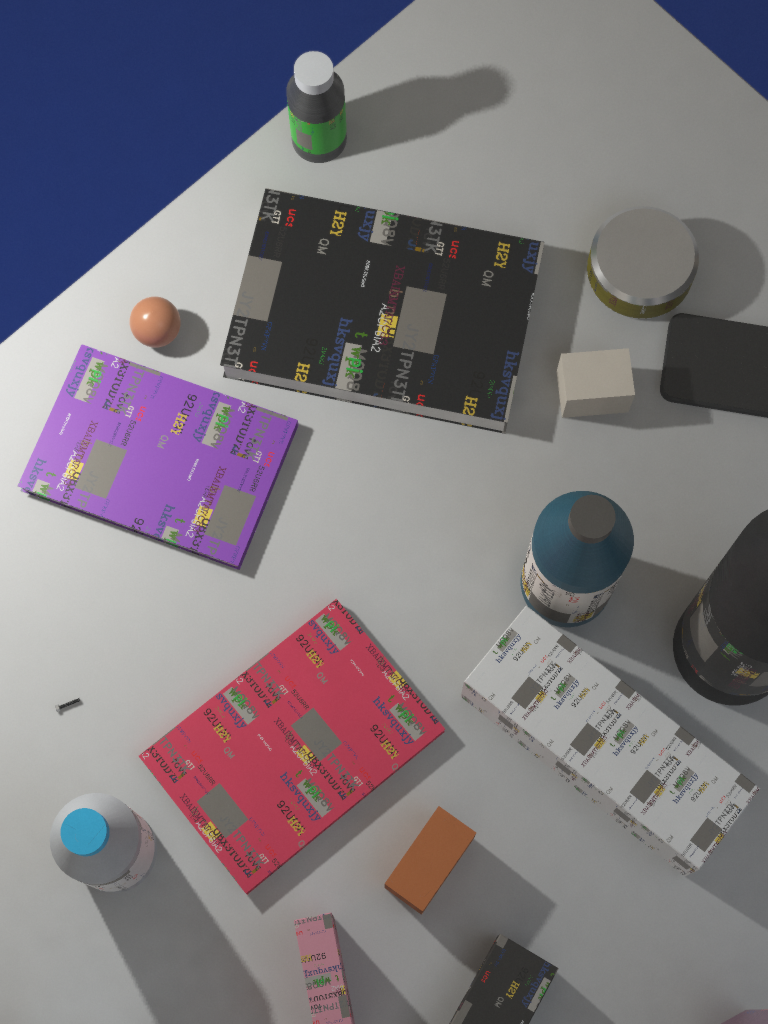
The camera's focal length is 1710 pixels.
Q: Give me the depth of the bottle at (576, 558). Report lengths in metres.
A: 1.15 metres
Q: Give me the depth of the block at (595, 383). Report lengths in metres.
A: 1.30 metres
Q: Give me the depth of the can at (642, 262). Report lengths in metres.
A: 1.33 metres
Q: Give me the depth of the surface at (370, 718). Report lengths in metres.
A: 1.26 metres
Q: Give me the depth of the box at (608, 742). Report lengths in metres.
A: 1.20 metres
Q: Give me the depth of the surface at (657, 12). Report lengths in metres.
A: 1.44 metres
Q: Please tell me whether the surface at (23, 315) or the surface at (497, 622) is farther from the camera.
A: the surface at (23, 315)
Q: What's the camera depth reading for the surface at (103, 923)? Report lengths in metres.
A: 1.23 metres
